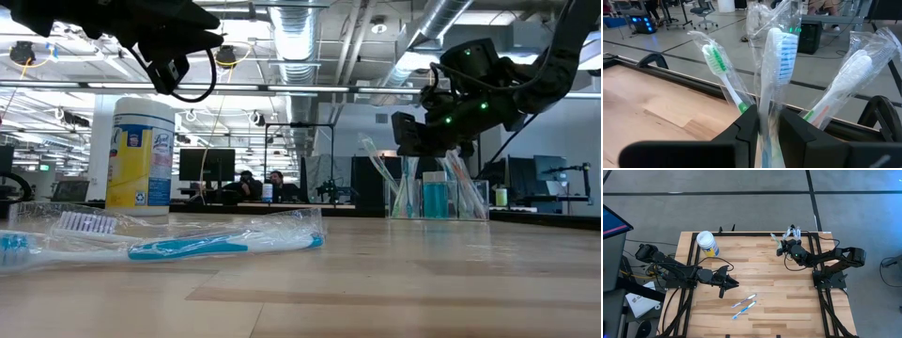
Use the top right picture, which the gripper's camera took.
**Question:** How far left or right should I steer the arm to line up with the blue-bristled wrapped toothbrush at <777, 60>? Reply in plain English.
**Answer:** 0.003 m right or so.

**Question:** Distance of the blue-bristled wrapped toothbrush at <777, 60> from the lens? Reply in plain English.
**Answer:** I'd estimate 0.086 m.

**Question:** Tell me the up/down offset of the blue-bristled wrapped toothbrush at <777, 60> relative to the end effector's line of sight in the wrist image. Reply in plain English.
**Answer:** 0.038 m up in the wrist view.

